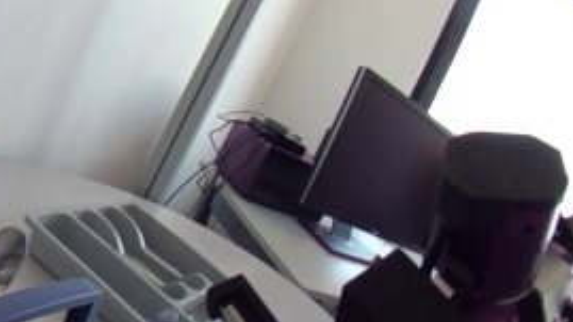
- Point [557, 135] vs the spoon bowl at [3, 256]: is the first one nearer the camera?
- No
